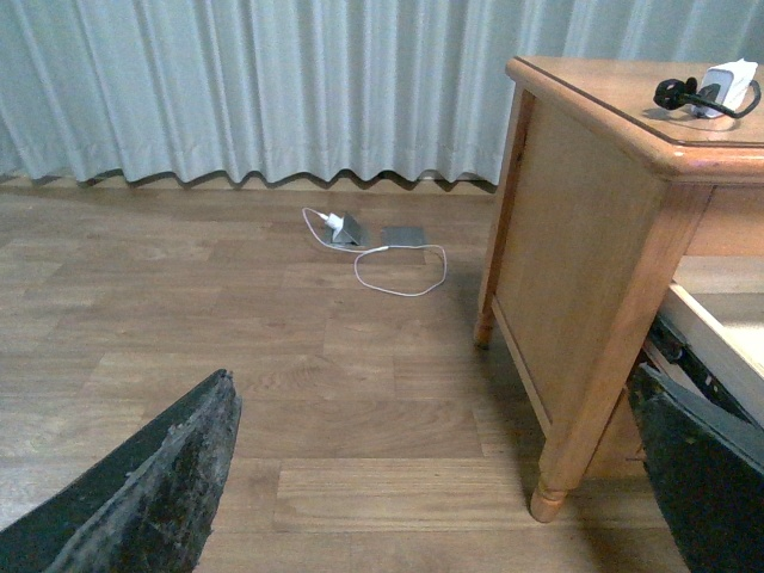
Should the end effector go left or right so it's aligned with the charger near (716, 90)?
Answer:
right
How far forward is the charger near (716, 90), measured from the fingertips along where the gripper points? Answer in cm. Roughly is fine.
Answer:
33 cm
Per the end effector's camera, does it need to go up or down to point at the charger near (716, 90)?
Answer:
up
